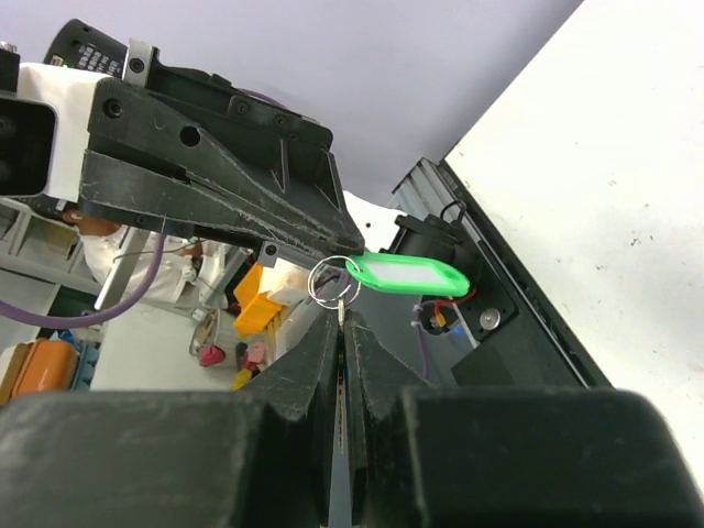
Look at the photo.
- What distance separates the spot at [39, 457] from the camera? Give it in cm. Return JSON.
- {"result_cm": 3.0}
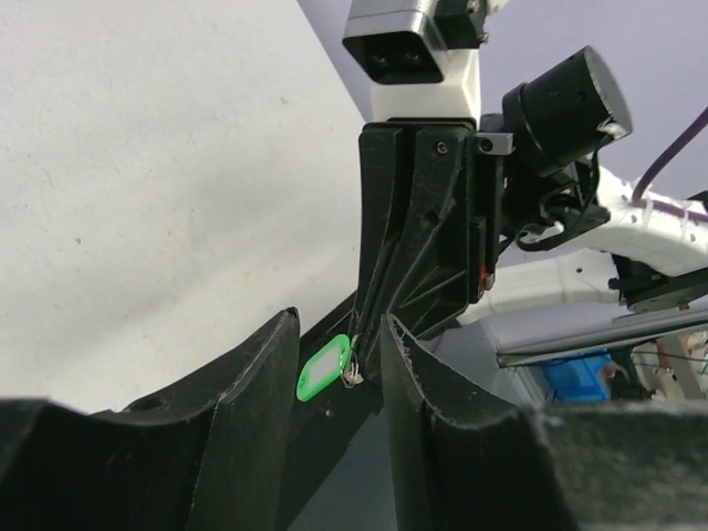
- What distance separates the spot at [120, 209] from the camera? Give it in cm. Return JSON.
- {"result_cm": 46.4}
